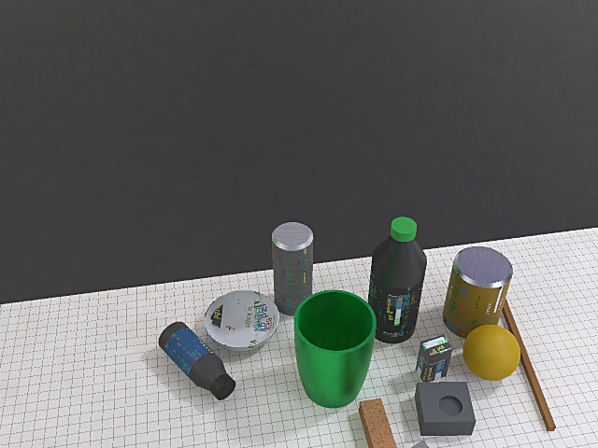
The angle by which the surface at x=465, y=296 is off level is 90 deg.
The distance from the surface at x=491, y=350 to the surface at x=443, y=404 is 8.8 cm.
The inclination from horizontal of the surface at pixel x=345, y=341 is 83 deg.
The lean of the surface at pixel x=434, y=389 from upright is 90 deg.
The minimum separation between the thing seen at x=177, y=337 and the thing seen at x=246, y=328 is 1.3 cm.
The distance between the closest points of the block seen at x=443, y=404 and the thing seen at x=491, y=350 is 2.0 cm.
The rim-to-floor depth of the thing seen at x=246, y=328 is 2.1 cm.
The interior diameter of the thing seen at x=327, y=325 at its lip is 8.6 cm.
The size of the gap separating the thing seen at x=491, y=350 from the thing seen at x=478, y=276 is 0.9 cm.
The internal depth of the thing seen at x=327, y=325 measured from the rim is 11.6 cm.
